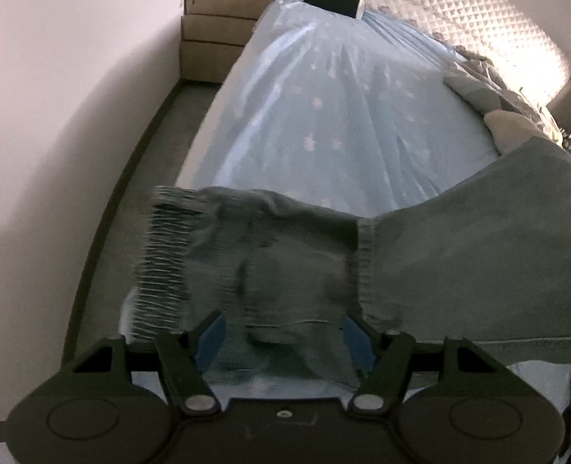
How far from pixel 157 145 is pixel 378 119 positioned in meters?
0.909

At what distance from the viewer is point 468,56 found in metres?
1.032

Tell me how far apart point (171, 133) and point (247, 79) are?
2.374ft

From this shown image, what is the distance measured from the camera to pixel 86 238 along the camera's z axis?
0.749 meters

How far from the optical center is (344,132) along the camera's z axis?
513 mm

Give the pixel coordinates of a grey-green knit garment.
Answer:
(450, 265)

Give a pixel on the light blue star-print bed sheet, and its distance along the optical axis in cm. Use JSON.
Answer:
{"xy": [336, 115], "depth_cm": 53.2}

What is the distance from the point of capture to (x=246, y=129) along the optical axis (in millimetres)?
455

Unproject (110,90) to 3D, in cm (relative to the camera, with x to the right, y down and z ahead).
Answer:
(-53.9, -44.6, 66.9)

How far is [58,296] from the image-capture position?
0.607m

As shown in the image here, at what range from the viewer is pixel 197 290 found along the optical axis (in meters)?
0.244

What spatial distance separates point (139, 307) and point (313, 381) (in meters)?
0.215

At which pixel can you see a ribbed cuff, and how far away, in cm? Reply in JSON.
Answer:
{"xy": [167, 257], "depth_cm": 25.4}

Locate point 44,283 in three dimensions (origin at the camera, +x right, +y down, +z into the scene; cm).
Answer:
(-64.2, 12.3, 53.8)

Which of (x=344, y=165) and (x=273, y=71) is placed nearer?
(x=344, y=165)

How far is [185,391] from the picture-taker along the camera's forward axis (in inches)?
2.36

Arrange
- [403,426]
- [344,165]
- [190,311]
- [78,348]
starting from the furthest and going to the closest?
[78,348], [344,165], [190,311], [403,426]

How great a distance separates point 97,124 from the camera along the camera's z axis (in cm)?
66.8

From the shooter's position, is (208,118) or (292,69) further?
(292,69)

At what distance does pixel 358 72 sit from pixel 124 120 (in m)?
0.777
